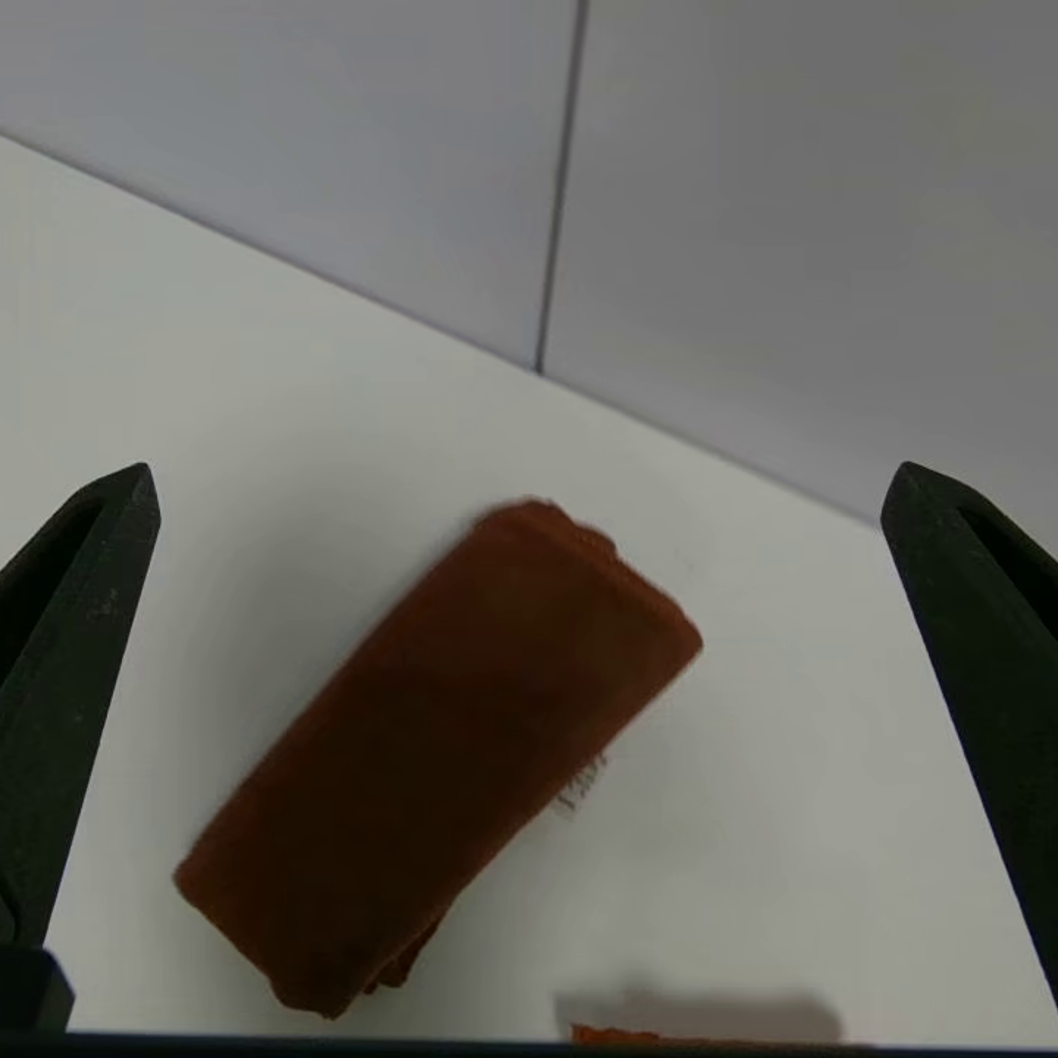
Compute the real length of the brown cloth near 503,673.
19.4 cm
Determine the physical width of the brown cloth near 503,673.
8.8 cm
What's the depth to the brown cloth near 503,673?
35.8 cm
